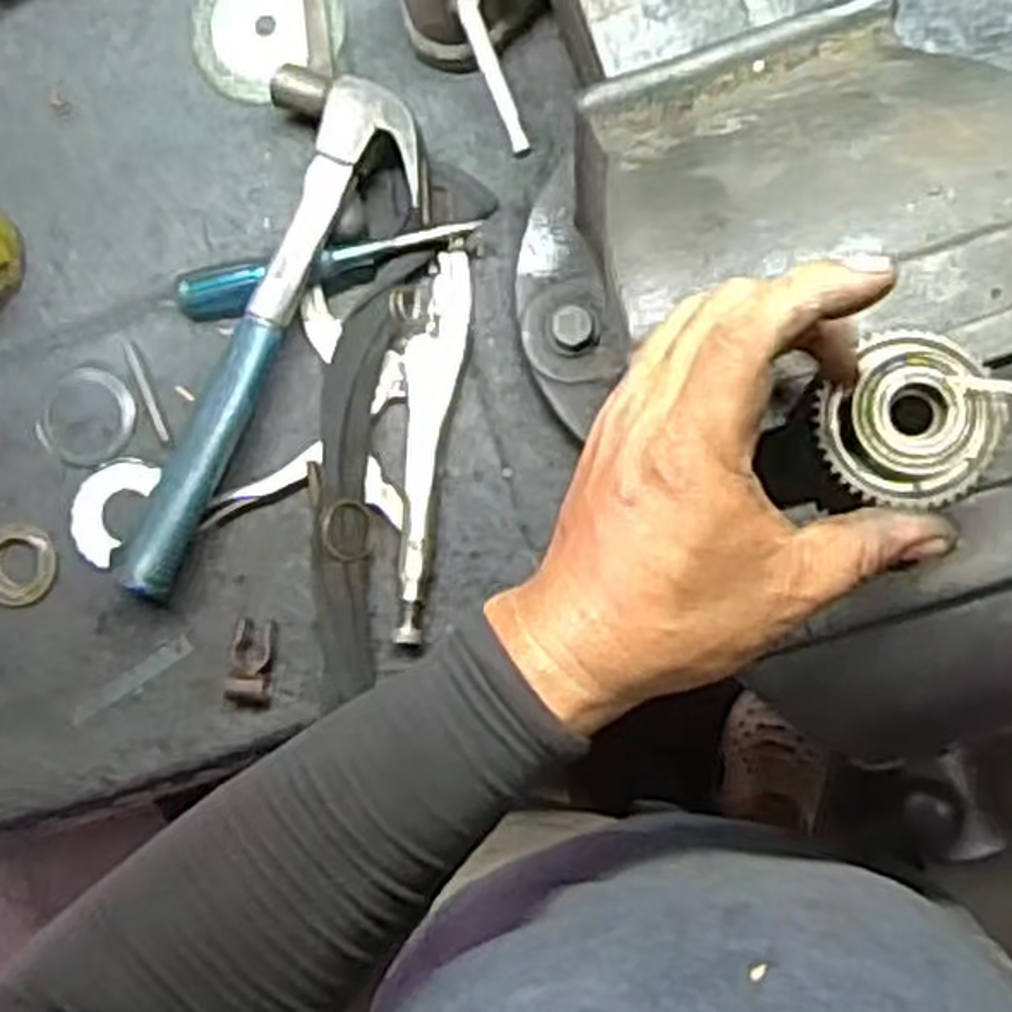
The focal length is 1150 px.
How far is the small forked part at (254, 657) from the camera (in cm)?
70.1
